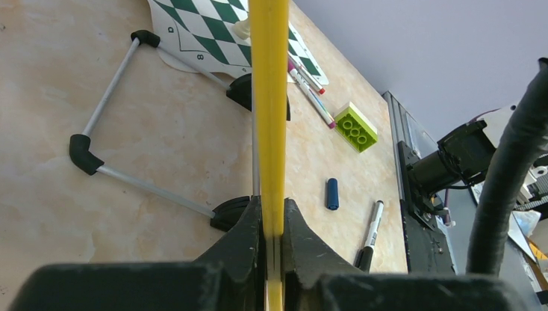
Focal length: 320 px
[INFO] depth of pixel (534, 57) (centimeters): 69.8
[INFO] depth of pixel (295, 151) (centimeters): 36.2
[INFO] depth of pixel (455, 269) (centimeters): 48.7
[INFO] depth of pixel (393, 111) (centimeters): 74.5
